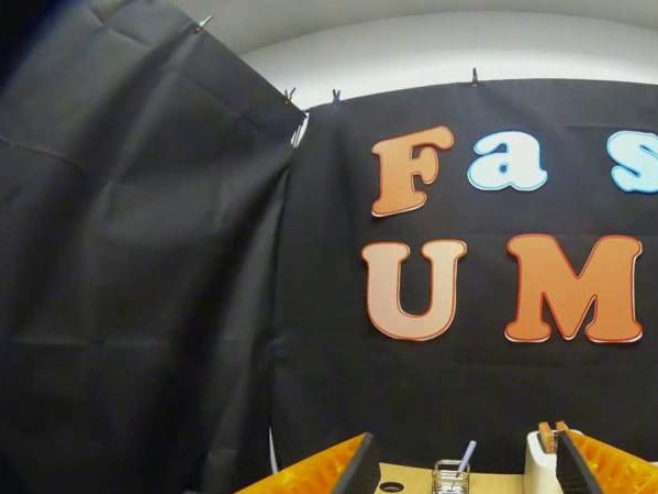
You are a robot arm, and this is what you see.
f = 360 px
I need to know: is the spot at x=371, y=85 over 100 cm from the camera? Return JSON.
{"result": true}
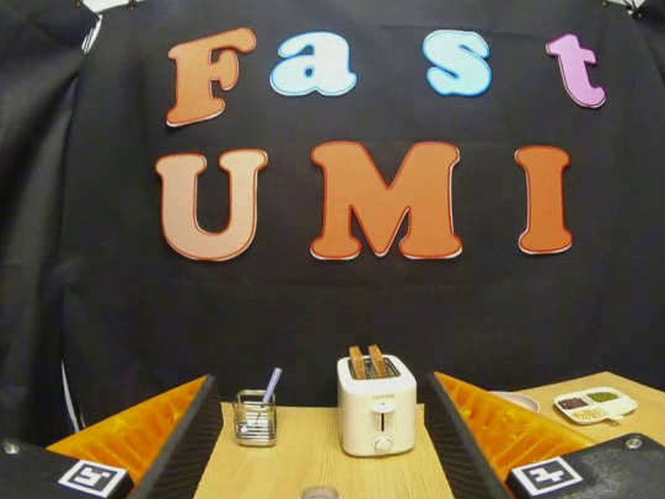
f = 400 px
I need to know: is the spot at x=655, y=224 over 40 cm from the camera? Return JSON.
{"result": true}
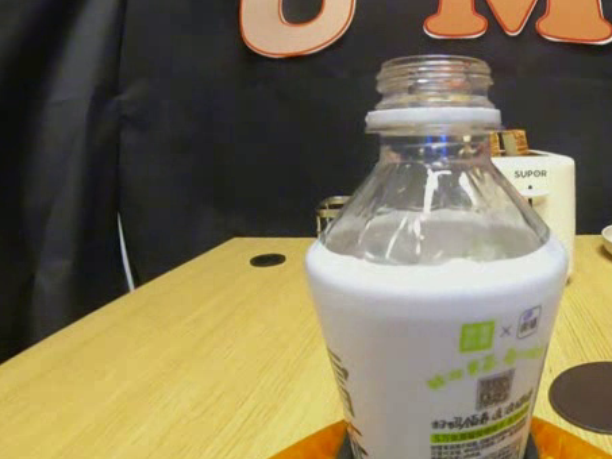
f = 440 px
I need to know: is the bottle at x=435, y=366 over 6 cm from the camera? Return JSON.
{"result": true}
